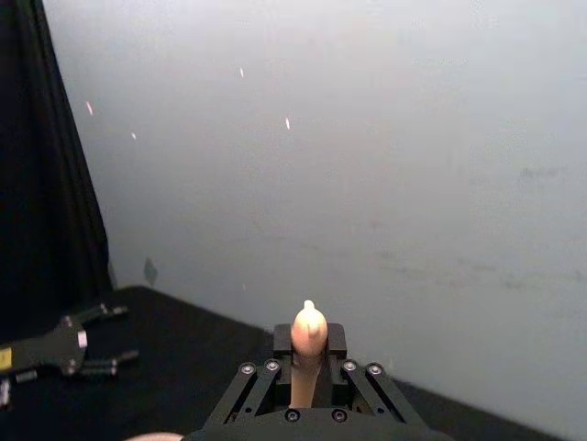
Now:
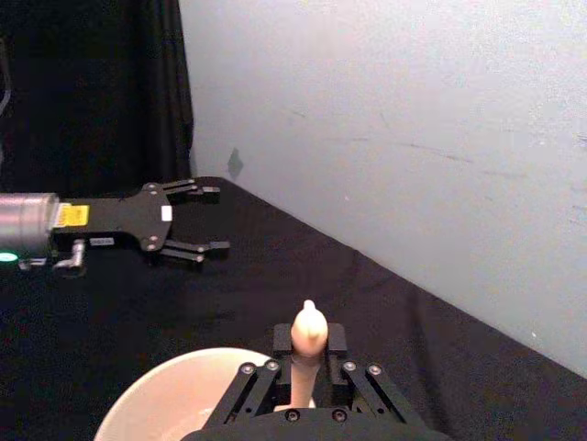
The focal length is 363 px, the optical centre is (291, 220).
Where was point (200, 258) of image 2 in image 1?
[114, 371]
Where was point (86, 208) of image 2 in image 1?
[9, 351]
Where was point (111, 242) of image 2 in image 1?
[34, 374]
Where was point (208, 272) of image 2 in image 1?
[130, 379]
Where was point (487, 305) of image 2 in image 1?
[356, 352]
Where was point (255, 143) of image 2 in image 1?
[164, 252]
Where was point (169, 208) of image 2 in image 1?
[84, 333]
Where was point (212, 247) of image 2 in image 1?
[123, 358]
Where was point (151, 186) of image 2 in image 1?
[67, 317]
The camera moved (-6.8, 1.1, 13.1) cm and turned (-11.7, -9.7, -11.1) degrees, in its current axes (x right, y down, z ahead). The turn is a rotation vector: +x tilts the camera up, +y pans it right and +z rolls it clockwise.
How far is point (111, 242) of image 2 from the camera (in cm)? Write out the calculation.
Match in image 1: (34, 374)
Lens distortion: small
Without the rotation = (34, 374) rotated by (11.7, 9.7, 11.1) degrees = (112, 244)
Disparity in y = 244 - 242 = 2 px, too small to triangulate
Depth ≈ 31.7 cm
